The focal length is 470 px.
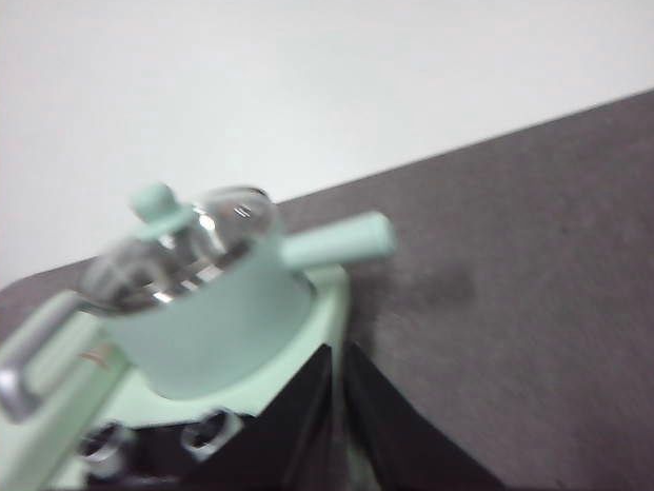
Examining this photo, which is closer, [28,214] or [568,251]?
[568,251]

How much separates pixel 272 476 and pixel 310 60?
697mm

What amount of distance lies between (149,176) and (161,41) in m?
0.227

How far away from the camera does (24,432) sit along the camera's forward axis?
1.082 ft

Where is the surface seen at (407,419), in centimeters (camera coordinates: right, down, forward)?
(1.4, 3.0, 8.3)

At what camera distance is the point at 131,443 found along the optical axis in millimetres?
314

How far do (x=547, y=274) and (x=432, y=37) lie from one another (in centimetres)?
40.2

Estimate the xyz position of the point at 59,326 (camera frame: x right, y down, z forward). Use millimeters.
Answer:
(-209, 63, 377)

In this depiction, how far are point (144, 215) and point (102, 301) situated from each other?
0.067 meters

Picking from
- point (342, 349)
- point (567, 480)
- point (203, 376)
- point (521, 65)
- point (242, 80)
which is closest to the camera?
point (567, 480)

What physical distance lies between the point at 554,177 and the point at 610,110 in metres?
0.187

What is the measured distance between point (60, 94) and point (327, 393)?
85.7 centimetres

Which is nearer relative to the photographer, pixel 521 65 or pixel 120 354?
pixel 120 354

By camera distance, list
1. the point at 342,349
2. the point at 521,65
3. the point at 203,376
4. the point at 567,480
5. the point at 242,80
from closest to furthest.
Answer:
1. the point at 567,480
2. the point at 203,376
3. the point at 342,349
4. the point at 521,65
5. the point at 242,80

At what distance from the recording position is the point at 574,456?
261mm

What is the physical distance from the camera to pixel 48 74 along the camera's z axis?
30.40 inches

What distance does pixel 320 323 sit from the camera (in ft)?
1.198

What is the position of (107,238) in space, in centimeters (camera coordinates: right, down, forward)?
(-41.6, -1.3, 91.4)

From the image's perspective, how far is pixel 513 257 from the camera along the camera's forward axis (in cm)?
43.5

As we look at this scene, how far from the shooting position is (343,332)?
1.423 feet

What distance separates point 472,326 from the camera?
380mm

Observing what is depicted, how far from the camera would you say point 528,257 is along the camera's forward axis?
16.81 inches

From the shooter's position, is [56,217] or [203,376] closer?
[203,376]
